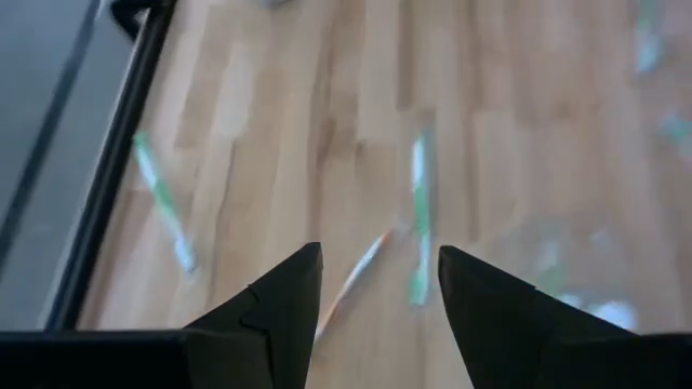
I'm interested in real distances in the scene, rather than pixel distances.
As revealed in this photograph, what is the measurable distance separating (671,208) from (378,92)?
0.324 meters

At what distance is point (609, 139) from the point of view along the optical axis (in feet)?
1.223

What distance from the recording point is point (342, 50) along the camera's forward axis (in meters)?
0.442

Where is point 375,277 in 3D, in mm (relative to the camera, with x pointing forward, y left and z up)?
(347, -26, -78)

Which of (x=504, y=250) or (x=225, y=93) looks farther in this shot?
(x=225, y=93)

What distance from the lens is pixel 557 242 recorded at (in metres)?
0.343

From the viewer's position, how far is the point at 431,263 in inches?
13.64

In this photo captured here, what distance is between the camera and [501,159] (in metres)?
0.377

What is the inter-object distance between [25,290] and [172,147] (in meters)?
1.347

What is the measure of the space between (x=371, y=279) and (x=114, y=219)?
29.4 cm

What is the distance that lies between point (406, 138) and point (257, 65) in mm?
214

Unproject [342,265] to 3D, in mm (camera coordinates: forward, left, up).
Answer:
(353, 7, -67)

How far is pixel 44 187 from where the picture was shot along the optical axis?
140.7 cm

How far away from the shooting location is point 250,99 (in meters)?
0.429

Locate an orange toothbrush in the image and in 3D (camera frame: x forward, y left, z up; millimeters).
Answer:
(351, 278), at (346, -3, -79)

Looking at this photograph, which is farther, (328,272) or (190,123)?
(190,123)

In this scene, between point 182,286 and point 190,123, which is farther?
point 190,123

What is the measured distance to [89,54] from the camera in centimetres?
163.5
